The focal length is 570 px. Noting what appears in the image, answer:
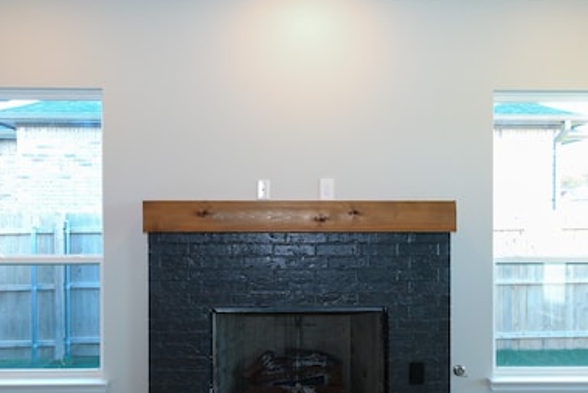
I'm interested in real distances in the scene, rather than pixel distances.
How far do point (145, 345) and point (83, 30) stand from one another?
1.65 metres

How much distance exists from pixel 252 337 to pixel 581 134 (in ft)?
6.95

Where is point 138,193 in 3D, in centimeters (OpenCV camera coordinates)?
(-80, -1, 295)

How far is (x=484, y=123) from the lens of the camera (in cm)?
297

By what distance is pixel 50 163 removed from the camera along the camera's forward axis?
3085mm

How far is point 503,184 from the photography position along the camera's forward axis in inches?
122

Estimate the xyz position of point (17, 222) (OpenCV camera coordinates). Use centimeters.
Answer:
(-148, 15, 308)

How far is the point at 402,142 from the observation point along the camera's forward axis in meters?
2.97

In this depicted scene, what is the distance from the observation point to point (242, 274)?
2.86m

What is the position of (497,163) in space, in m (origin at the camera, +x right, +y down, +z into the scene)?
(1.11, -0.18, 3.10)

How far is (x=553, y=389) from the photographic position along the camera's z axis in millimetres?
2910

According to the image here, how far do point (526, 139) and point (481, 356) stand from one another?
1.20 m

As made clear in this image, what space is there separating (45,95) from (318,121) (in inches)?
56.9

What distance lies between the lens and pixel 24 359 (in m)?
3.04

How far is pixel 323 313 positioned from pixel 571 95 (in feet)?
5.80

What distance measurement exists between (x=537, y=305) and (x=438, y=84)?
4.30 feet

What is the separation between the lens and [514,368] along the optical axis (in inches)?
119

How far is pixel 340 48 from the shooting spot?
2987mm
